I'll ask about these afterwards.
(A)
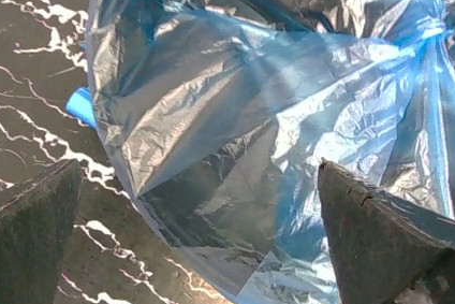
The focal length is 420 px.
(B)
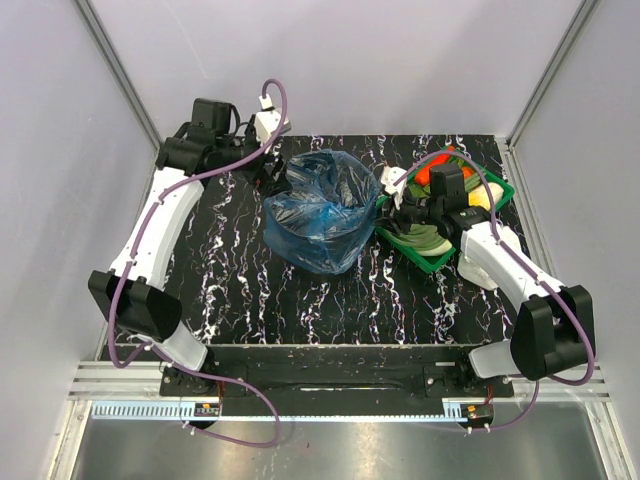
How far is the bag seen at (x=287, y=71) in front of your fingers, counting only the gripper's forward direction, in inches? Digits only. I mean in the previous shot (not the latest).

2.0

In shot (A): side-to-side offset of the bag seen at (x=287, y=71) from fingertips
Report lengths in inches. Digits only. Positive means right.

+1.5

